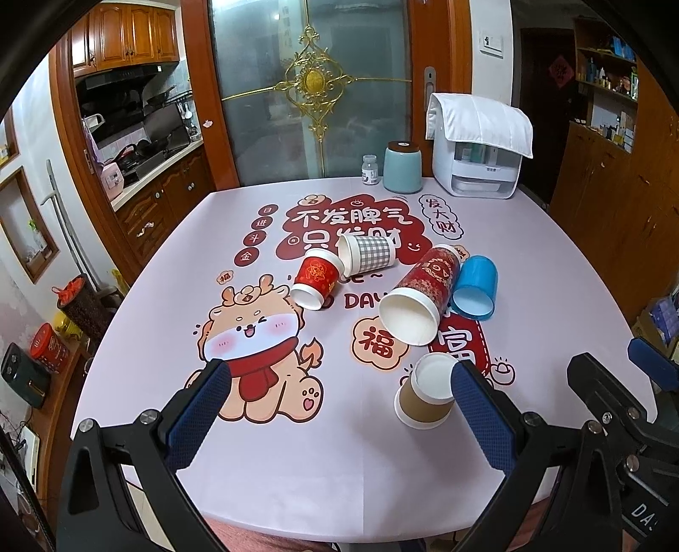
> The brown paper cup located at (426, 397) — depth?
1. 22.7 centimeters 2. 39.0 centimeters
1
> Is it the case that the cloth located at (481, 123) lies farther from the camera than pixel (394, 123)?
1. No 2. Yes
1
> If I'm looking through this camera, how far away is the tall red patterned cup located at (420, 295)?
1. 141.0 centimeters 2. 66.1 centimeters 3. 31.0 centimeters 4. 300.8 centimeters
3
> Check which of the teal canister located at (402, 168) and the blue cup located at (475, 287) is farther from the camera.
1. the teal canister 2. the blue cup
1
> Compared with the small white bottle located at (370, 170), is the checked cup located at (367, 257) closer to the camera?
1. Yes 2. No
1
